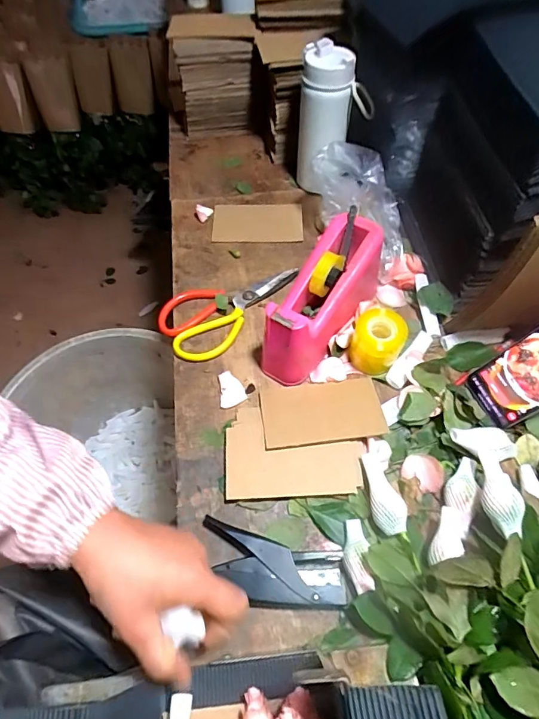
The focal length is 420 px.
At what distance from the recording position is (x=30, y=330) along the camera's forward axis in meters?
1.54

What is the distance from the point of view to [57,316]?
5.030 ft

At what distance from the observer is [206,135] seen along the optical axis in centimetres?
76.7

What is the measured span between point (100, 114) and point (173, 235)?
1.54m

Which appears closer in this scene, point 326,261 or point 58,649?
point 58,649

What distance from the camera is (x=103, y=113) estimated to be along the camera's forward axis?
179.8 centimetres

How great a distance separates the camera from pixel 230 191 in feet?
2.27

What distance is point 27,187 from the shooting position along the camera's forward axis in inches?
70.37

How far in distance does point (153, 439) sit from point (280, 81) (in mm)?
974

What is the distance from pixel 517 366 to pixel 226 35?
2.173ft

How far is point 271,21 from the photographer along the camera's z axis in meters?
0.67

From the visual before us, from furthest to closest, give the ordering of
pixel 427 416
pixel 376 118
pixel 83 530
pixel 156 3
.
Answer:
pixel 156 3 > pixel 376 118 > pixel 427 416 > pixel 83 530

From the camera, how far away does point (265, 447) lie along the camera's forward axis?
46.8 cm

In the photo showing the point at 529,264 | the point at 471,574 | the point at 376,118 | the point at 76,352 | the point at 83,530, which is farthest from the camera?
the point at 76,352

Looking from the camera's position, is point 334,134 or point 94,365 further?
point 94,365

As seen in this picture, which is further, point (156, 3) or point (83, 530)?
point (156, 3)

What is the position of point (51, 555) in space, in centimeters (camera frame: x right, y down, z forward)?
(-15.4, 13.8, 30.1)

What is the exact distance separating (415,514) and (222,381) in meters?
0.26

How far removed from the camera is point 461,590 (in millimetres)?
370

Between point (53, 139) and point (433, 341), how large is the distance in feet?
5.78

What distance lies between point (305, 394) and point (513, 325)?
0.29 meters

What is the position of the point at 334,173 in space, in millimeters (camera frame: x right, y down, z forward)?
(94, -269, 616)

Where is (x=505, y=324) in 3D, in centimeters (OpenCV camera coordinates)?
(30.1, -4.5, 54.2)
